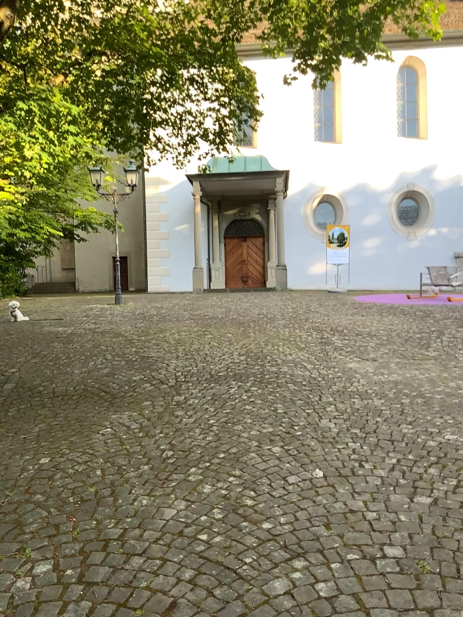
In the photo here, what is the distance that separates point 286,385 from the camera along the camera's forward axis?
15.7 ft

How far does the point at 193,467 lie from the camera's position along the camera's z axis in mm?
3035

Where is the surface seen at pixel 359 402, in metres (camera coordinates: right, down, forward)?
(1.03, 0.81, 4.09)

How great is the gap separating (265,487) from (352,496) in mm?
450

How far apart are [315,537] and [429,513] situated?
22.5 inches

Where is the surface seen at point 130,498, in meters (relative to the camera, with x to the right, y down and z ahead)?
(-0.53, 1.04, 2.69)

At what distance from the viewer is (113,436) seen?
3732 millimetres

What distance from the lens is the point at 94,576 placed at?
2066 mm

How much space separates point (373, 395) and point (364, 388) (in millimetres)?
232

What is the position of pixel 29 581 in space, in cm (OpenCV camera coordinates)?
(-81, 113, 207)

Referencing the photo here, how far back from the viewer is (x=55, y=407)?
15.7 ft

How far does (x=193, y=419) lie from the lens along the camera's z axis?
4.00 meters

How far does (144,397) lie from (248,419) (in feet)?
4.31

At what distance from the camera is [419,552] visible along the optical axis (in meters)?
2.08

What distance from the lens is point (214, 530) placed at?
2.32 m

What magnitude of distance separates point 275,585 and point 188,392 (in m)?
3.00

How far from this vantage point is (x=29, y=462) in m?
3.36
